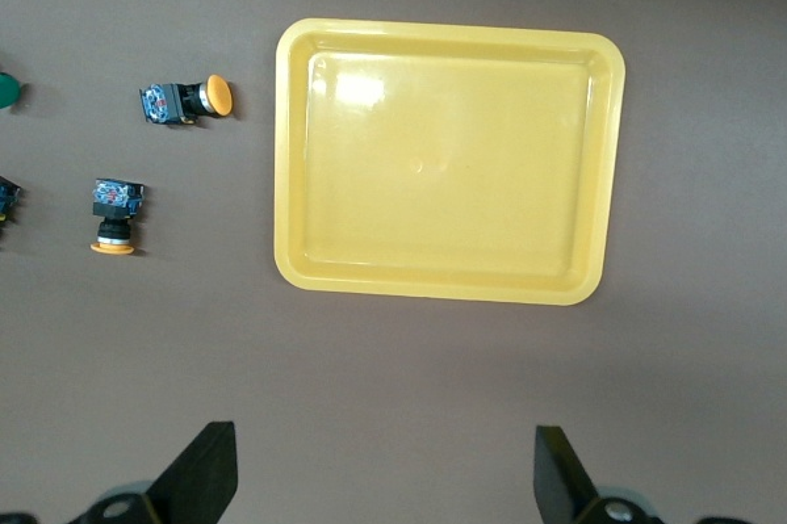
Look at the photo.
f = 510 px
Prompt: Which way should you move, and how far in each direction, so you point directly at the yellow tray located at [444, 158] in inches? No need to be exact.
Response: 1 in to the right; 4 in up

Prompt: Could you estimate how far the yellow tray is from the camera in inches? No need to be exact.
Response: 21 in

